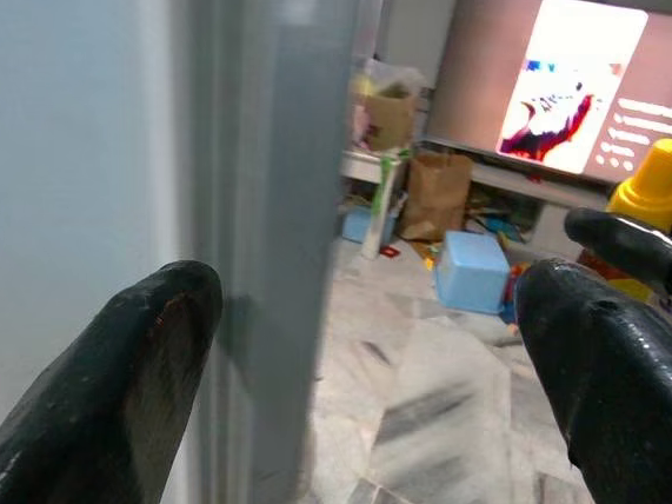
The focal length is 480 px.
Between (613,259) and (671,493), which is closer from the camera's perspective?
(671,493)

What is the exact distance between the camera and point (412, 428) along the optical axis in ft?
3.65

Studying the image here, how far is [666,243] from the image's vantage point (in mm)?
223

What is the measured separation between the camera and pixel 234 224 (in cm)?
11.2

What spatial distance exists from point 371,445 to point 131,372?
3.590ft

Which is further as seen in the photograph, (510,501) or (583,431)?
(510,501)

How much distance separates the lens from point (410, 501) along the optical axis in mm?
994

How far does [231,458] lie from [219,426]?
0.55 inches

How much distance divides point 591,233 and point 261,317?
20.4 centimetres

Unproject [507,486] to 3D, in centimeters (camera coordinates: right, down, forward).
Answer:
(37.7, 51.7, 103.7)

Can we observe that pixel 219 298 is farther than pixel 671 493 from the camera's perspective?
Yes

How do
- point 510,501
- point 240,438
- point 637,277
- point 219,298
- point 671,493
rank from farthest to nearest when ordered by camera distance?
point 510,501, point 637,277, point 240,438, point 219,298, point 671,493

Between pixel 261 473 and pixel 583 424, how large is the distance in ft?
0.36

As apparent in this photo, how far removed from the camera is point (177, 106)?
0.10 meters

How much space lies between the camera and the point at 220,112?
0.10 metres

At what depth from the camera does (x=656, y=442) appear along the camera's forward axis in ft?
0.20

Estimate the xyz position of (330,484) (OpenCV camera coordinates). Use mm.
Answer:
(-13, 492, 1000)

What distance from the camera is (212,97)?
0.10 m

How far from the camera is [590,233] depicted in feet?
0.83

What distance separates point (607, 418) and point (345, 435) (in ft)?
3.56

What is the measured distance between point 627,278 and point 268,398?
209mm

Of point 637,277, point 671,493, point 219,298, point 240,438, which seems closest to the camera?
point 671,493

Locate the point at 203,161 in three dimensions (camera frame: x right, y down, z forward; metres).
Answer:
(-0.030, -0.020, 0.106)
